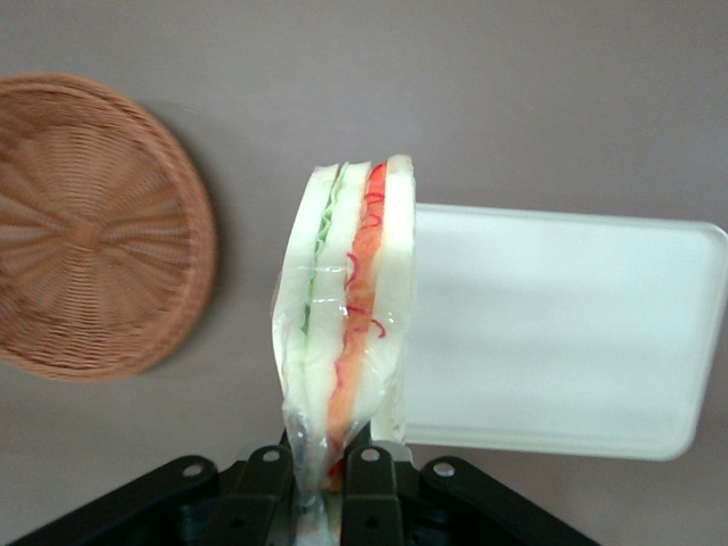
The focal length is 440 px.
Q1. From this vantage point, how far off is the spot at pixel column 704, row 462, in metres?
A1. It's 0.502 m away.

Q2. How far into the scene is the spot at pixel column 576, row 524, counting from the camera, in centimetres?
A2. 52.3 cm or so.

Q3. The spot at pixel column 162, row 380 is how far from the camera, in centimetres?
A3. Estimated at 50.0 cm.

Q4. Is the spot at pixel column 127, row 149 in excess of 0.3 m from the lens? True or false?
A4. True

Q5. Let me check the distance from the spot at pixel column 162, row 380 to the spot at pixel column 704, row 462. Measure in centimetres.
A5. Around 62.6 cm, point to point.

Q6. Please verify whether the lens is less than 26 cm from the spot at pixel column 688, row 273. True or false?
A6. False

